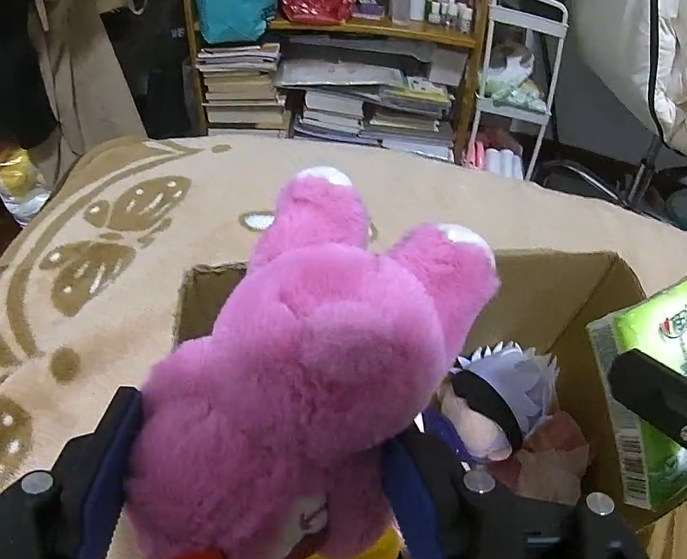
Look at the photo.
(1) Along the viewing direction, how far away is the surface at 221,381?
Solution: The depth is 8.7 centimetres.
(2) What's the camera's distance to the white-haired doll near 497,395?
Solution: 21.9 centimetres from the camera.
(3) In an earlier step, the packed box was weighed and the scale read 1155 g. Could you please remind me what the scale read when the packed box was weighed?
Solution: 1155 g
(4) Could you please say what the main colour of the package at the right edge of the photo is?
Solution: The package is mainly green.
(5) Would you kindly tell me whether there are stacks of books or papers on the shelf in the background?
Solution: Yes, there are stacks of books or papers on the shelf.
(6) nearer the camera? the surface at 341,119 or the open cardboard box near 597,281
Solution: It's the open cardboard box near 597,281.
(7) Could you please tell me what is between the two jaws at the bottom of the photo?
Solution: A pink plush toy
